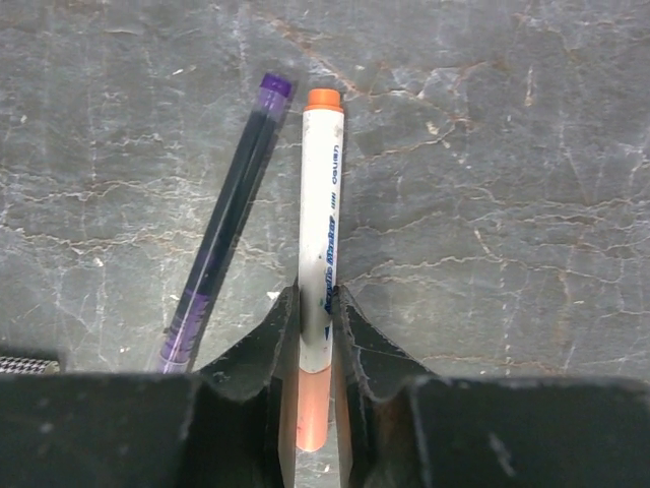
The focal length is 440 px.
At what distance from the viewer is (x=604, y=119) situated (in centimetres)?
14.3

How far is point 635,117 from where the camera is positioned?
143 millimetres

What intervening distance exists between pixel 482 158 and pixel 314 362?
8.8cm

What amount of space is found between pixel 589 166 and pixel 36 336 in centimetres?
20.6

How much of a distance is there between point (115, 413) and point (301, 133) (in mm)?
125

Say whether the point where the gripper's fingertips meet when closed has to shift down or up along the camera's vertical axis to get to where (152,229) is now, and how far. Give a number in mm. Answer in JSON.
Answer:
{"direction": "up", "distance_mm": 22}

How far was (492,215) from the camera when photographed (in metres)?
0.149

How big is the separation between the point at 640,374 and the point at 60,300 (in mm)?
211

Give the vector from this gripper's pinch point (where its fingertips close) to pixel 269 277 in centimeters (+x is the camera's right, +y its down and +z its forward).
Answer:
(-1.7, -0.6, 0.6)

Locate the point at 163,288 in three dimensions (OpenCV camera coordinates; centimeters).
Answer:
(-5.8, 1.6, 15.7)

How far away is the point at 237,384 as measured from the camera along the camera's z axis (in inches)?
2.73

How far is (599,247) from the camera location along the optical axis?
0.149 meters

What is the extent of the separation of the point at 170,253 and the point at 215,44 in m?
0.073

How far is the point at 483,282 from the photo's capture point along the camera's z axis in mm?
153

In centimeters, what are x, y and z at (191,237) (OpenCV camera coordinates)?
(-4.7, -0.2, 15.4)

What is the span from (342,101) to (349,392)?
10.2 cm

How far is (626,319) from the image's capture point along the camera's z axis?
153 mm

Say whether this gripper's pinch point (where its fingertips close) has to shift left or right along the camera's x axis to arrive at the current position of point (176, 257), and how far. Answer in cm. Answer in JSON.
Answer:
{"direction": "left", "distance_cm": 5.0}

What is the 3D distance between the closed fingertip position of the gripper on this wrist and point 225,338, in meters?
0.039

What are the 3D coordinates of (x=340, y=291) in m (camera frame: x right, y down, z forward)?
(0.005, 0.015, 0.136)

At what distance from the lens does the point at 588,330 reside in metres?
0.154

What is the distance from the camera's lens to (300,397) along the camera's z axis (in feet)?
0.487
